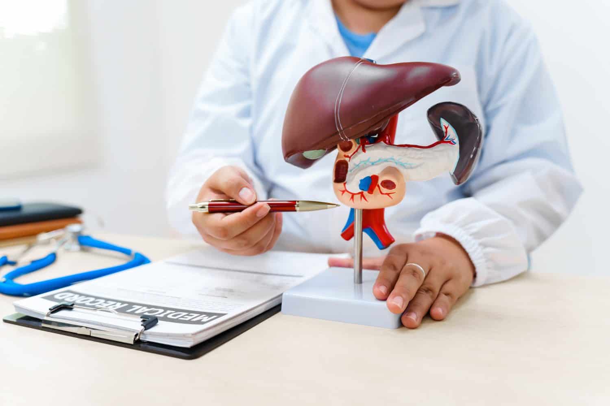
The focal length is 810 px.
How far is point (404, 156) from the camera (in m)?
0.68
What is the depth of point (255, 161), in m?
1.04
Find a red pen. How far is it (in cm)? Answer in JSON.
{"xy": [273, 205], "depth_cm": 72.8}
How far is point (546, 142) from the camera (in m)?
0.90
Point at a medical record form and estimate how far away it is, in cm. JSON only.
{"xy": [182, 294], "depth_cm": 73.2}
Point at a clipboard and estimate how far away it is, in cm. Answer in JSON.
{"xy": [146, 344], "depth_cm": 64.1}
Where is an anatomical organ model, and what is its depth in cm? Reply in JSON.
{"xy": [369, 133], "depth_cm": 68.5}
